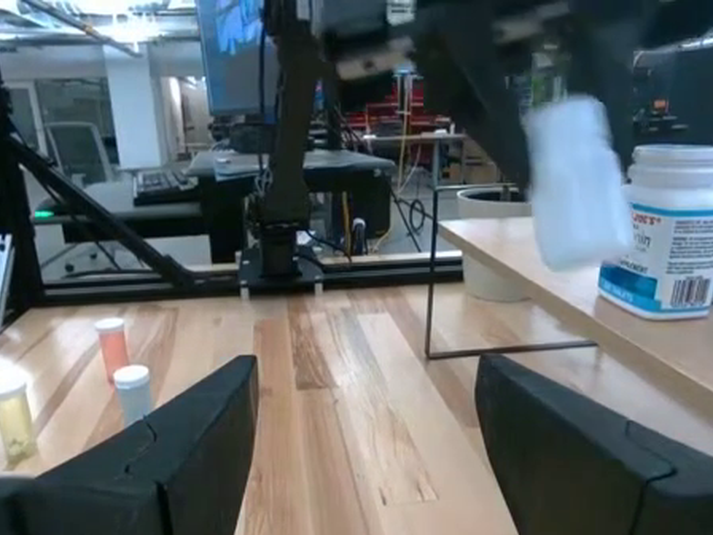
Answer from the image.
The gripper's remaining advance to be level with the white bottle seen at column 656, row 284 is 14.2 cm.
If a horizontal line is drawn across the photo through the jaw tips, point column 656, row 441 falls below it.
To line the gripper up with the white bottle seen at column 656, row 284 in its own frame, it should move 15.5 cm to the right and 3.0 cm down.
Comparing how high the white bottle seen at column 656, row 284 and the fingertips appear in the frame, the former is higher.
